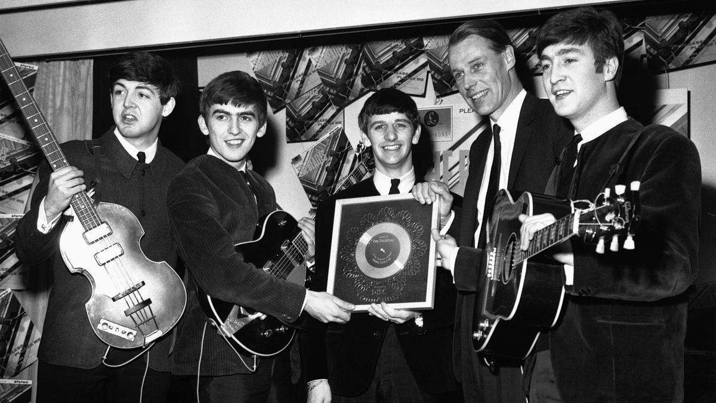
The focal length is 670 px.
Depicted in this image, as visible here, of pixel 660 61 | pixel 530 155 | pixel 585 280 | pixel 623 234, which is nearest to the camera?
pixel 623 234

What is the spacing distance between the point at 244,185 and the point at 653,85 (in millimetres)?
2646

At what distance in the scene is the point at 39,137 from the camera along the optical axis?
328cm

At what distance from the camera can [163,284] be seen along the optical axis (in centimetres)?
324

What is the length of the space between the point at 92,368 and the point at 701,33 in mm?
3938

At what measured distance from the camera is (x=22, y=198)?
5000 millimetres

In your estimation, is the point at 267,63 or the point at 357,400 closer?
the point at 357,400

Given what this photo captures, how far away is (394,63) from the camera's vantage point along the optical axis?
15.4 ft

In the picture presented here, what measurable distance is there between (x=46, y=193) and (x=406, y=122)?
6.03 feet

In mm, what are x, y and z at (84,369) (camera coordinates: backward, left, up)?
(-3121, 1278, -786)

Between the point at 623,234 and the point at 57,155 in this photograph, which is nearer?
the point at 623,234

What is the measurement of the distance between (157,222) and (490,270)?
1.71m

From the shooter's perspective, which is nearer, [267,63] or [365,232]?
[365,232]

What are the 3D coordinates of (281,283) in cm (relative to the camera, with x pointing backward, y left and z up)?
(-308, 35, -38)

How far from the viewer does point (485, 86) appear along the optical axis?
316 cm

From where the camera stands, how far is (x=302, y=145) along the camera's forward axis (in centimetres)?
489

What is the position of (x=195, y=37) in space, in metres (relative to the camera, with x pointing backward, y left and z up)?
(-4.73, 1.15, 1.16)

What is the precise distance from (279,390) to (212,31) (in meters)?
2.67

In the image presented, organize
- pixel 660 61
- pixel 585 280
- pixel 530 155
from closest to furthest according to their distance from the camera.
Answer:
pixel 585 280 < pixel 530 155 < pixel 660 61

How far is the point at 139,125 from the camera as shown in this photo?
3.45 m

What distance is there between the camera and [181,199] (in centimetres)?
310

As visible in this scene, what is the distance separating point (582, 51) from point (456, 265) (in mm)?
1047

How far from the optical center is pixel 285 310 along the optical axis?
10.0 ft
